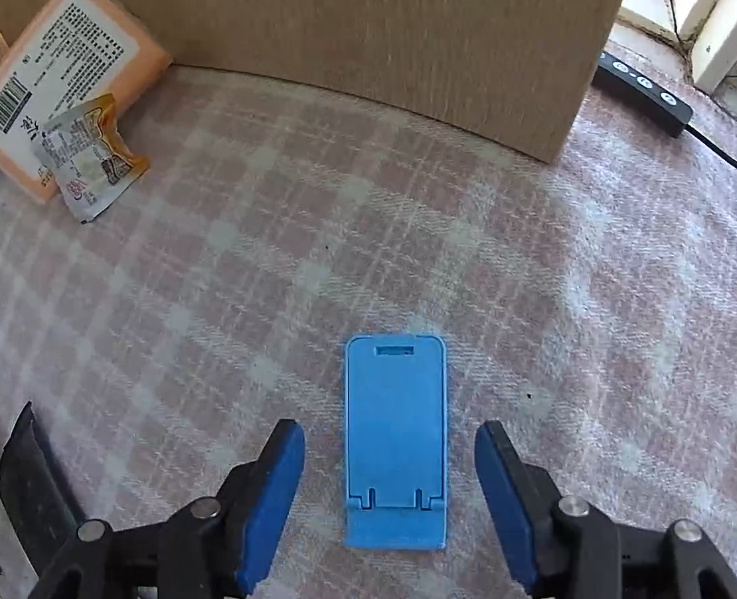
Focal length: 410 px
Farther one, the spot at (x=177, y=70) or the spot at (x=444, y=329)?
The spot at (x=177, y=70)
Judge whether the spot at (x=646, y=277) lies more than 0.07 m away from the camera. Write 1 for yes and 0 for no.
1
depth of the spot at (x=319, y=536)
0.133 m
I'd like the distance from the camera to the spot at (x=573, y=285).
0.139 m
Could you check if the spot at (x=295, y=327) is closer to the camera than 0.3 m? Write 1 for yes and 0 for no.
1
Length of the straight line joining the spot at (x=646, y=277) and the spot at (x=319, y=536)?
0.162 m
